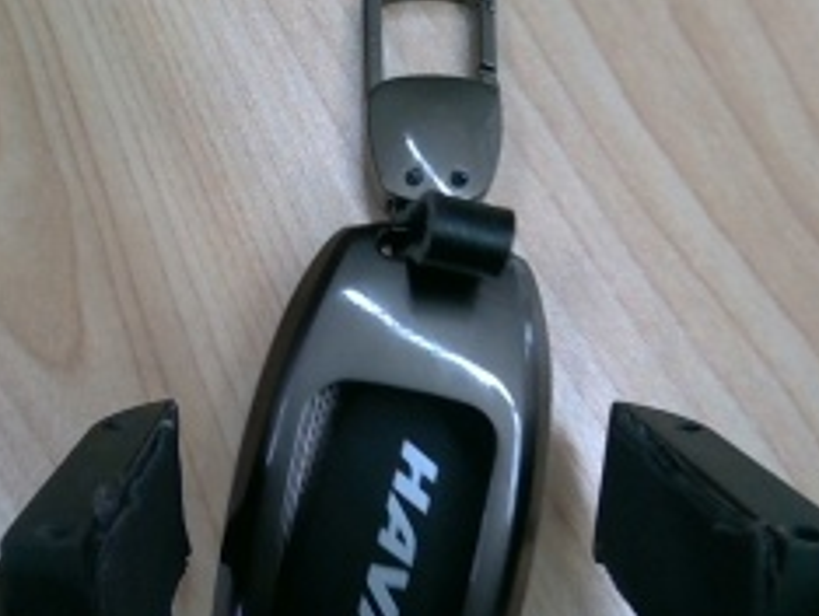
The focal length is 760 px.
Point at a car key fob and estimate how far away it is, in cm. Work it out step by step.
Pixel: (393, 442)
Edge pixels: (232, 494), (525, 542)
Size in the image = √((525 - 232)² + (542 - 494)²) = 297 px
True size ≈ 3.9 cm
Distance from the camera = focal length × true size / size in the image = 760 × 3.9 / 297 = 10.0 cm
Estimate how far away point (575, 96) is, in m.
0.123
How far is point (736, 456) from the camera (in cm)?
8.0
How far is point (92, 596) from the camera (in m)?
0.068
